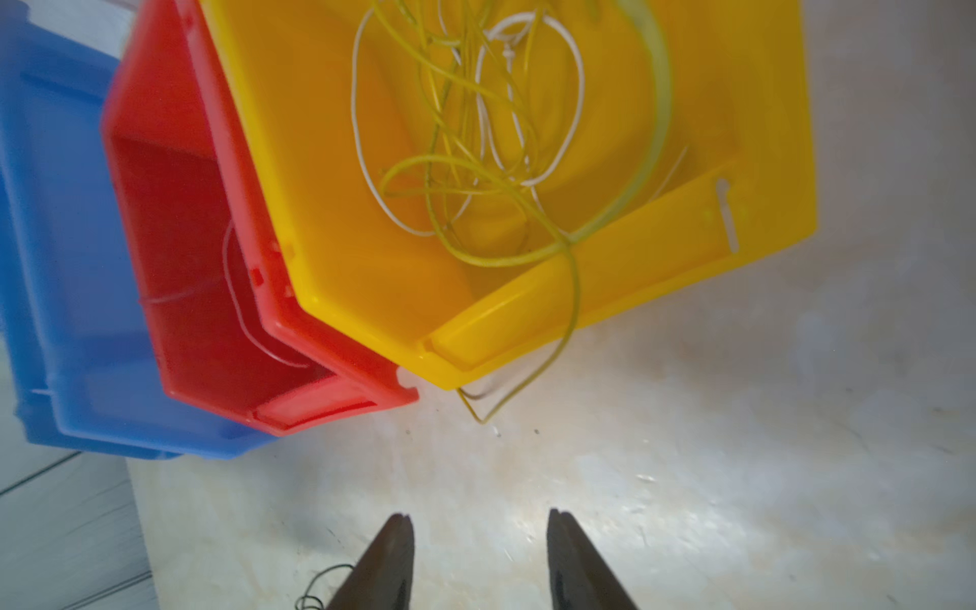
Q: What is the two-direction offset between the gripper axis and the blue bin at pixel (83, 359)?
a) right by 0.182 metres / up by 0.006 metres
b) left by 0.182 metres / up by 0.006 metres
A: b
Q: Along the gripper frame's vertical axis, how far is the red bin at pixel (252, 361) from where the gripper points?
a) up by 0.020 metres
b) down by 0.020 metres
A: b
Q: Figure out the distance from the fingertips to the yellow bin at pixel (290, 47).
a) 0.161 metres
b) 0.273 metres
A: a
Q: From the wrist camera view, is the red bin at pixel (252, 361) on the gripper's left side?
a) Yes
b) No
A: a
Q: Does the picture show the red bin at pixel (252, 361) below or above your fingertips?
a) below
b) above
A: b
